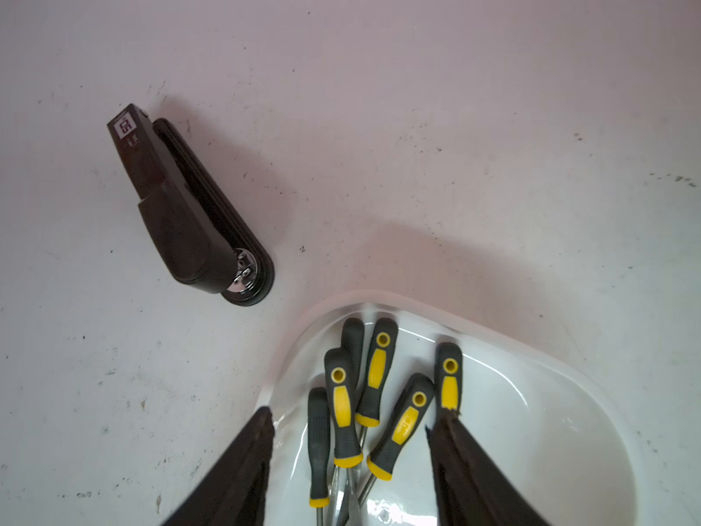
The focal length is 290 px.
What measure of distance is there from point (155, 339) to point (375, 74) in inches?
9.83

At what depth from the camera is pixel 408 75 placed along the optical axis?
0.216 m

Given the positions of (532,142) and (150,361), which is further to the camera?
(150,361)

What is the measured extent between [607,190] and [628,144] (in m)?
0.032

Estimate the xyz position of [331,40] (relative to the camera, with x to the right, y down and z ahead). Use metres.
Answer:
(-0.015, -0.163, 0.227)

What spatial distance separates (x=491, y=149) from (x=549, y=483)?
192 millimetres

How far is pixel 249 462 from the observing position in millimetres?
75

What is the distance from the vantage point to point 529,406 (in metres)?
0.178

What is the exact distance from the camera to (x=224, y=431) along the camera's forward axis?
0.207 meters

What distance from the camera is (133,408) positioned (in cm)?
21.9

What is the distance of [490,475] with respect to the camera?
0.215ft

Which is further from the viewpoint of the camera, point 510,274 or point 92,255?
point 92,255

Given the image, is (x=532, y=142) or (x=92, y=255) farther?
(x=92, y=255)

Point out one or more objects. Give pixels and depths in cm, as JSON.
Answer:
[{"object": "black stapler", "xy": [185, 218], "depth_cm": 16.1}]

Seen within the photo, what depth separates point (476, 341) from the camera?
0.184 meters

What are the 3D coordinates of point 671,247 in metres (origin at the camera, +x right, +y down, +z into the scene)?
(0.198, -0.009, 0.180)

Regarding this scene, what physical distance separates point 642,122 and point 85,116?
42.6 centimetres

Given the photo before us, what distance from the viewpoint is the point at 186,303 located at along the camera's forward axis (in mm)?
221
